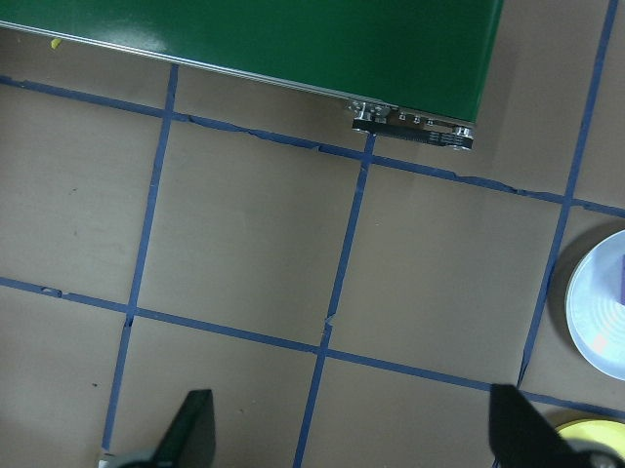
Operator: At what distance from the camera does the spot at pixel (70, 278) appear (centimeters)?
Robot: 55 centimetres or so.
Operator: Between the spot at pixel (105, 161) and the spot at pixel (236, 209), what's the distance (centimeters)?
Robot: Estimated: 17 centimetres.
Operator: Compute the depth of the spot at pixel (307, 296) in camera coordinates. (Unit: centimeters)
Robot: Maybe 55 centimetres.
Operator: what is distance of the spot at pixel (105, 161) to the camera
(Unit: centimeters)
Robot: The camera is 54 centimetres from the spot at pixel (105, 161).
